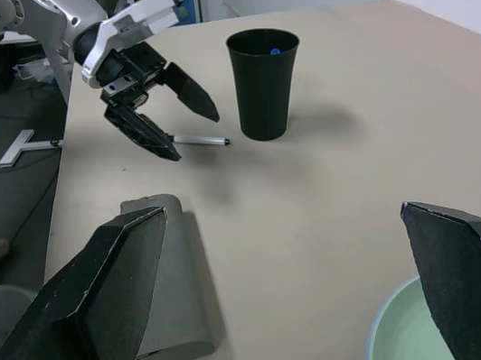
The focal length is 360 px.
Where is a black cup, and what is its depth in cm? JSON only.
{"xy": [264, 82], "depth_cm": 37.7}
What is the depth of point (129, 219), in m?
0.086
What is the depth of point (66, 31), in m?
0.319
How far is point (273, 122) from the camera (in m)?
0.412
